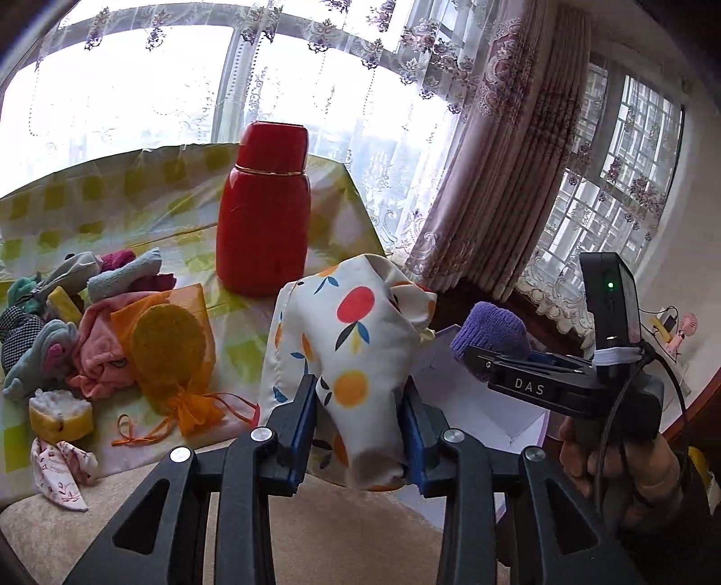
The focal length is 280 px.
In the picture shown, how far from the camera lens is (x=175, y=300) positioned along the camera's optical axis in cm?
22.9

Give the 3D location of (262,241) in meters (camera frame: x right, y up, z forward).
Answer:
(-0.113, 0.084, 0.320)

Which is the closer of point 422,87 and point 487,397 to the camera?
point 487,397

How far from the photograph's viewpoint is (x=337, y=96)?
0.687 meters

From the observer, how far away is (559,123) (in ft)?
3.340

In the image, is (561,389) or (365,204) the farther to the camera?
(365,204)

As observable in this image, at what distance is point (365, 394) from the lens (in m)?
0.091

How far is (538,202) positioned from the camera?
132.7cm

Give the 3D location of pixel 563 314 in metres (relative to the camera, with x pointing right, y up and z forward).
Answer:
(1.469, -0.031, 1.560)

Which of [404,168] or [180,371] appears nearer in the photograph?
[180,371]

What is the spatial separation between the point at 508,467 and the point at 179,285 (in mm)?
423

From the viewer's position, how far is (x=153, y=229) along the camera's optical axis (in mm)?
440

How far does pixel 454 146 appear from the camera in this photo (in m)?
1.066

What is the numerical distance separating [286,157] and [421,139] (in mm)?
984

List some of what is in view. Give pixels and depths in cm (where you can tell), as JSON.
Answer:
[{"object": "white fruit-print cloth bag", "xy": [347, 333], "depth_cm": 10.3}, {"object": "purple-rimmed white box", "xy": [469, 396], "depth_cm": 49.2}, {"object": "yellow sponge block", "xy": [61, 412]}, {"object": "beige cushioned seat", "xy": [316, 531], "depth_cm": 12.8}, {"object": "tall red thermos", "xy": [262, 225], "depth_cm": 30.8}, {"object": "pink cloth", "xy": [97, 356]}]

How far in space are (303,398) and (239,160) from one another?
31.3cm

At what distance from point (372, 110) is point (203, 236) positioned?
0.740 m

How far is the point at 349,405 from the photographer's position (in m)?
0.092
